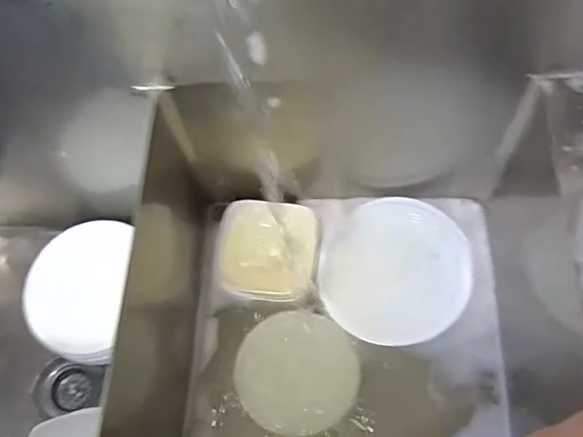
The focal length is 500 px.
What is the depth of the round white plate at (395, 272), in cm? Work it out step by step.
Opposite edges: (317, 273), (473, 273)
Actual size ≈ 23.9 cm
Apparent size = 473 - 317 = 156 px
Distance = focal length * actual size / apparent size = 500 * 23.9 / 156 = 76.6 cm
